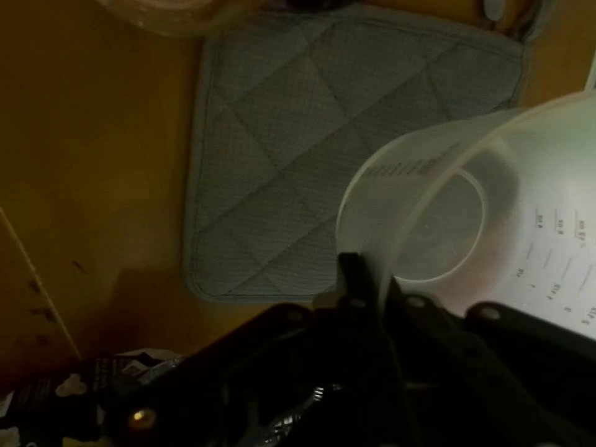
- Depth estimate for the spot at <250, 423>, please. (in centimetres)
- 10.5 cm
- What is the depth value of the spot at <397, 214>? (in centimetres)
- 14.6 cm
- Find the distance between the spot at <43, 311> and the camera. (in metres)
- 0.297 m
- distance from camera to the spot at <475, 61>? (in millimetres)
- 285 mm
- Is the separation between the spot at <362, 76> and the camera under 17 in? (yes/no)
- Yes
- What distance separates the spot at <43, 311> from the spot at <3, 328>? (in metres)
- 0.028 m
